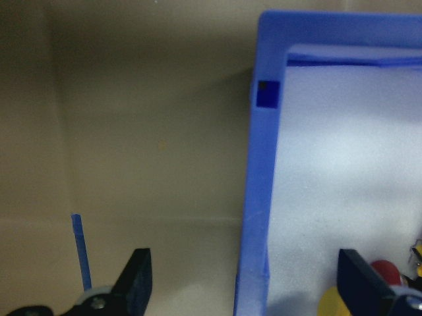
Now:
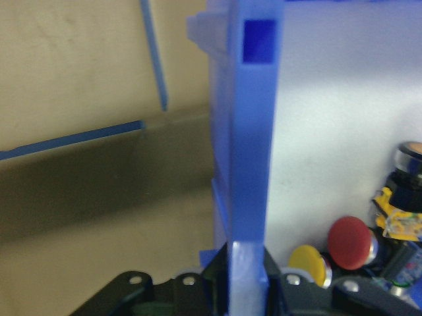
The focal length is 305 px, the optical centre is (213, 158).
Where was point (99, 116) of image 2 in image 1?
out of view
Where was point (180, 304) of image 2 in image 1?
on the gripper
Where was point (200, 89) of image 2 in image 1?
out of view
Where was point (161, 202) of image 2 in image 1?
out of view
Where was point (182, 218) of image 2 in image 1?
out of view
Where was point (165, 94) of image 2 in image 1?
out of view
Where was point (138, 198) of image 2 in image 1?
out of view
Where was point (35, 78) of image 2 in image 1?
out of view
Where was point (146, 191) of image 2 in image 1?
out of view
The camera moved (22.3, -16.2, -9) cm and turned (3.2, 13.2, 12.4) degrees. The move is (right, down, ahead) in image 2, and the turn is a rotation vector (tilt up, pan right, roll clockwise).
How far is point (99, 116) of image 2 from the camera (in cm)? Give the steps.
In image 1: out of view, so can't triangulate
Depth ≈ 33.1 cm
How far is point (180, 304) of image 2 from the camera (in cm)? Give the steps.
In image 1: it moves with the camera, so can't triangulate
Depth ≈ 9.9 cm
